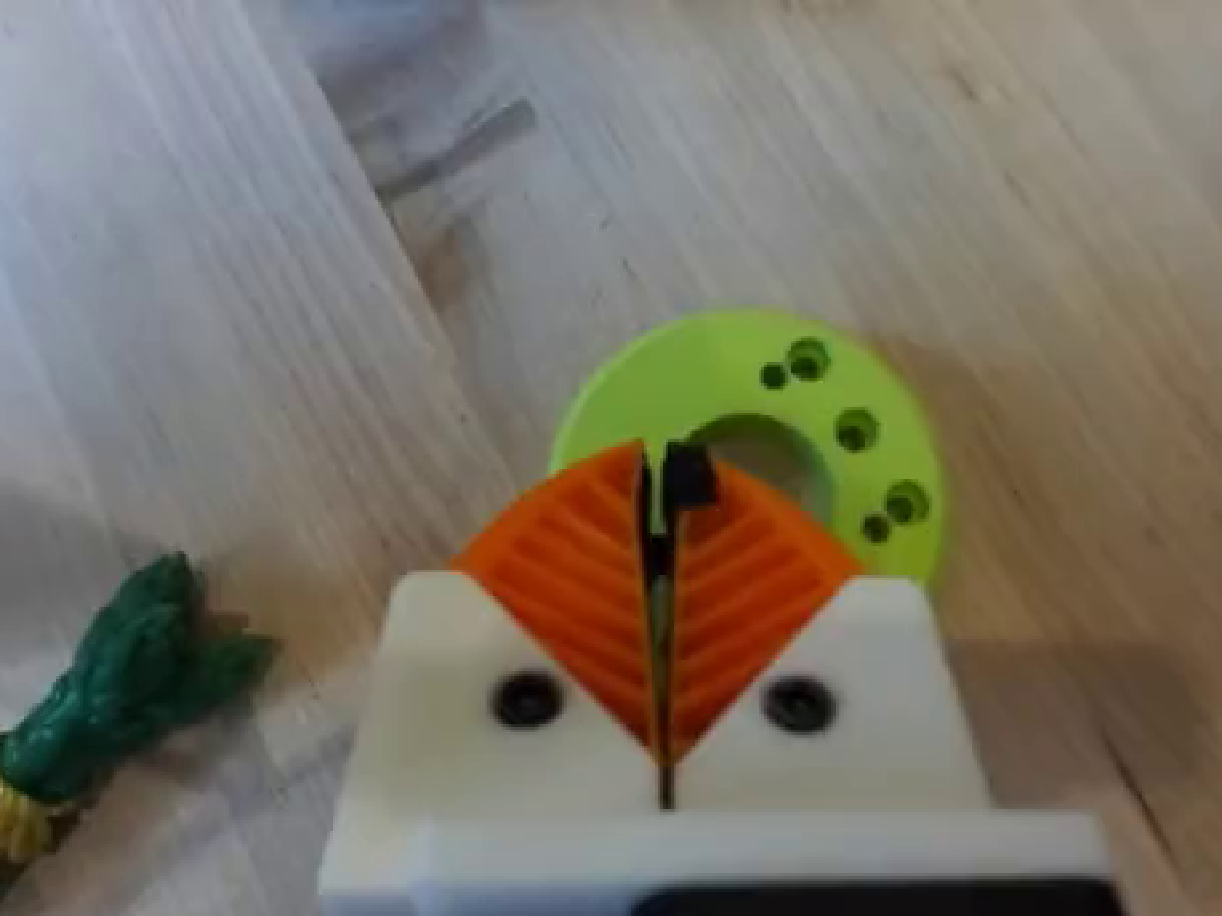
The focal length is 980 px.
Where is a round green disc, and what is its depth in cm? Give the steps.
Pixel: (741, 371)
Opposite edges: (600, 369), (940, 478)
Span in pixels = √((940 - 600)² + (478 - 369)²) = 357 px
Physical span ≈ 8.2 cm
Depth = focal length × physical span / span in pixels = 980 × 8.2 / 357 = 22.5 cm
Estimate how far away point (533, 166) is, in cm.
26.2
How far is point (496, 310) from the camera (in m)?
0.252
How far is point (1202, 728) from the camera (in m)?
0.229
